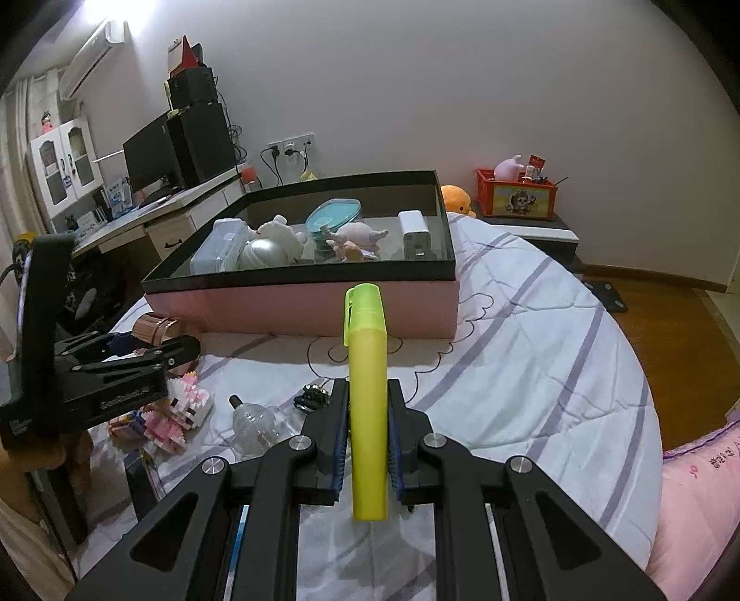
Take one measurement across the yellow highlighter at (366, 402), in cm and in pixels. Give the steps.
True span ≈ 1.3 cm
Edge pixels: (349, 402), (387, 402)
Span in the image = 387 - 349 = 38 px
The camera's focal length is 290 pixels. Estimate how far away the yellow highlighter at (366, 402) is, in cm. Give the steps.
Distance from the camera = focal length × true span / span in the image = 290 × 1.3 / 38 = 9.9 cm
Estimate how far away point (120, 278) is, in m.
1.34
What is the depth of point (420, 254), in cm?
21.9
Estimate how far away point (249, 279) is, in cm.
18.1
